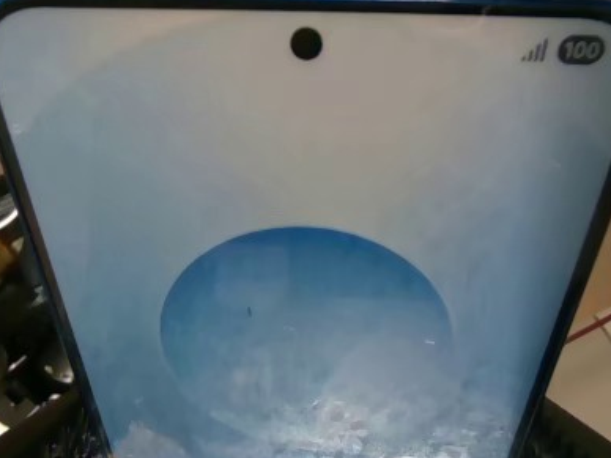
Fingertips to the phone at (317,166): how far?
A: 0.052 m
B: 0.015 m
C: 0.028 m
A
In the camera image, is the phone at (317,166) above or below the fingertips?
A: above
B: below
A
